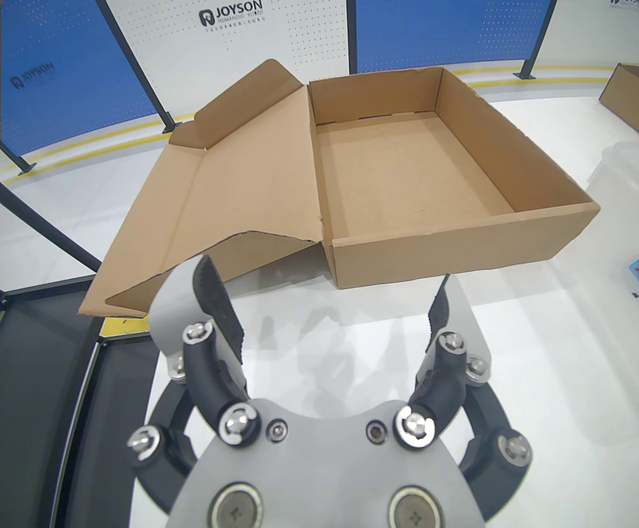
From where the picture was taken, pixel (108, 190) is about 1.42 meters away.
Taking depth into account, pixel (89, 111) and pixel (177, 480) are 2.59 meters apart.
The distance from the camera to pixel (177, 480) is 0.06 meters.
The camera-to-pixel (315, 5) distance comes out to 1.36 meters.
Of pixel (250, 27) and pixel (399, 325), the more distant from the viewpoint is pixel (250, 27).
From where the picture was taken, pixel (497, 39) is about 1.56 meters away.
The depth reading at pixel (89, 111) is 1.63 meters.
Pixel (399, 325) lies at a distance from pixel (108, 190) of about 1.92 meters.
